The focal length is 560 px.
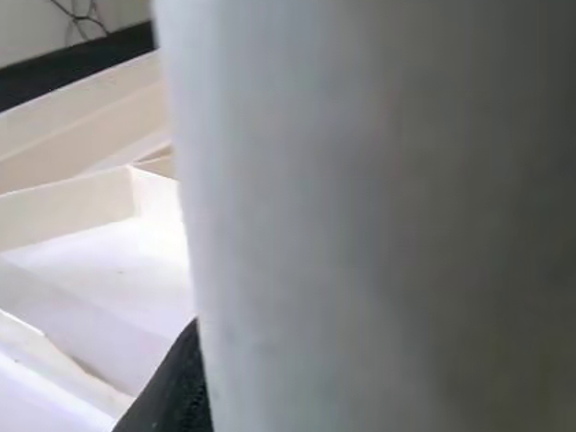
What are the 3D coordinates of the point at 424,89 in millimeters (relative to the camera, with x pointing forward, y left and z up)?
(41, -10, 9)

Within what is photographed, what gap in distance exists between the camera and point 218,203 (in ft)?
0.17

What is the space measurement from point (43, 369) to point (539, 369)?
16.6cm

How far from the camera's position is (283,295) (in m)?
0.05

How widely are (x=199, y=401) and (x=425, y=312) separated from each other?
3.2 cm

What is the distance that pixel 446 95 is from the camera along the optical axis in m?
0.04

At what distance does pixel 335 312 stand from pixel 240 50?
24 mm

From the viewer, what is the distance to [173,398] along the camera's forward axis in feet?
0.22

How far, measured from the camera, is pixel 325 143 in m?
0.04

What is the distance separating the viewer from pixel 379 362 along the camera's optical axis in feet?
0.16

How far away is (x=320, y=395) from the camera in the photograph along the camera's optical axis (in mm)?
52

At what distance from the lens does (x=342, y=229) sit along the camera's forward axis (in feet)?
0.15

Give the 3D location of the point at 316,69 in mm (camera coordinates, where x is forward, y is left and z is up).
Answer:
(43, -2, 11)

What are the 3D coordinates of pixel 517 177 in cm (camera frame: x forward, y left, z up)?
(4.3, -1.8, 0.3)

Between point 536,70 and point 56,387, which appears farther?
point 56,387

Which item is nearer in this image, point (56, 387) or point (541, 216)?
point (541, 216)

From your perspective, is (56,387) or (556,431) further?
(56,387)

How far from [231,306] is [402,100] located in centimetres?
2.5

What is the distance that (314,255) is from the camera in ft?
0.16

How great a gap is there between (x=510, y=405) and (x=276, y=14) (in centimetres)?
4.1
